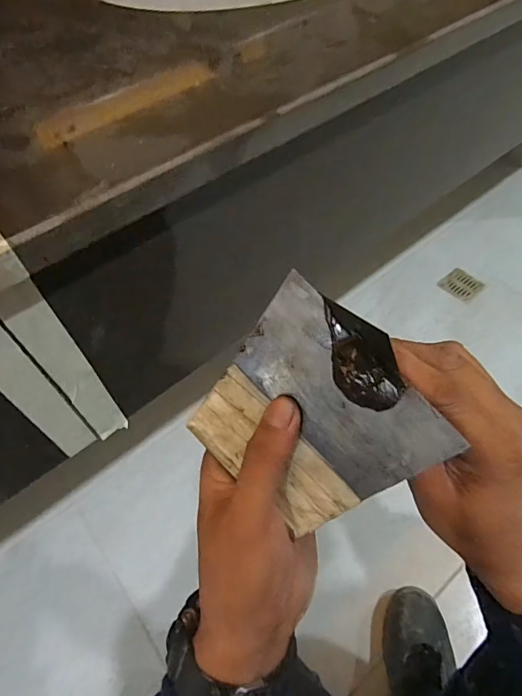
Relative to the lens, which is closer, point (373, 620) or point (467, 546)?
point (467, 546)

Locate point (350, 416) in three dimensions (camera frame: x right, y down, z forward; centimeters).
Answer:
(4.3, 3.3, 20.9)

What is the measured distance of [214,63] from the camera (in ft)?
0.96

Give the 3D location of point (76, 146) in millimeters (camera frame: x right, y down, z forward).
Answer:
(-103, -112, 240)

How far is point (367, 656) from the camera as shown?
754 mm

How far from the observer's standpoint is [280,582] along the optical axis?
0.677 feet

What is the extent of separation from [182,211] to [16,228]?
10.8cm

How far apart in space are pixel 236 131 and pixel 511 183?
1380 mm

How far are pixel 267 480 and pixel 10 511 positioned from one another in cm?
92.5

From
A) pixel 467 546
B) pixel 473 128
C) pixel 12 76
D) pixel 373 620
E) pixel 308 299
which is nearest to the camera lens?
pixel 308 299

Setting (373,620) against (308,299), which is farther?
(373,620)

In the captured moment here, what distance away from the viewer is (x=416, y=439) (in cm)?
20.1

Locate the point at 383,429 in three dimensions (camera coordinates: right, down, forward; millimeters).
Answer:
(58, 38, 205)

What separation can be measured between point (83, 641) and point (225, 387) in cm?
86.4

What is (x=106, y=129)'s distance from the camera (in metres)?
0.25

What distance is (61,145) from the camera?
0.24 meters

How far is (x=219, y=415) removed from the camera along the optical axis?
228 millimetres

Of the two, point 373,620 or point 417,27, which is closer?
point 417,27

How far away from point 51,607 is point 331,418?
887mm

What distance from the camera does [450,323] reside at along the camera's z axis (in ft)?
3.78

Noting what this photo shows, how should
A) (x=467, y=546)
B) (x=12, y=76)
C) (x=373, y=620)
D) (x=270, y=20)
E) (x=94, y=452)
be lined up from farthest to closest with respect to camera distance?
1. (x=94, y=452)
2. (x=373, y=620)
3. (x=270, y=20)
4. (x=12, y=76)
5. (x=467, y=546)

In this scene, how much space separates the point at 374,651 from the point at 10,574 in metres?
0.70

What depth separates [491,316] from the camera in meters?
1.13
